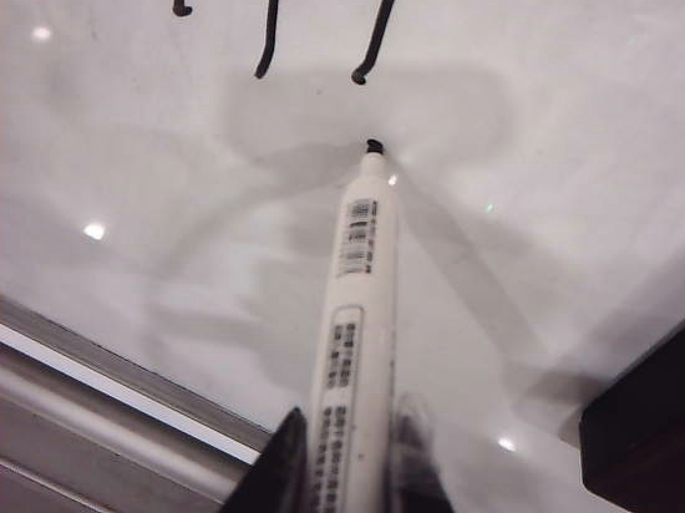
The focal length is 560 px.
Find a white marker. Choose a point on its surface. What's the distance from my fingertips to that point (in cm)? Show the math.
Where the fingertips would meet: at (342, 432), depth ~ 9.6 cm
White marker: at (354, 381), depth ~ 9.8 cm
Ahead = object depth - fingertip depth = 9.8 - 9.6 = 0.2 cm
Right of the fingertips ~ 0.2 cm
Down from the fingertips ~ -0.8 cm
Straight-line distance = sqrt(ahead**2 + right**2 + down**2) = sqrt(0.2**2 + 0.2**2 + (-0.8)**2) = 0.8 cm
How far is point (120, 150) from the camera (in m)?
0.188
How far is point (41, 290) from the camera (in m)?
0.243
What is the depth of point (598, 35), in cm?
13.4
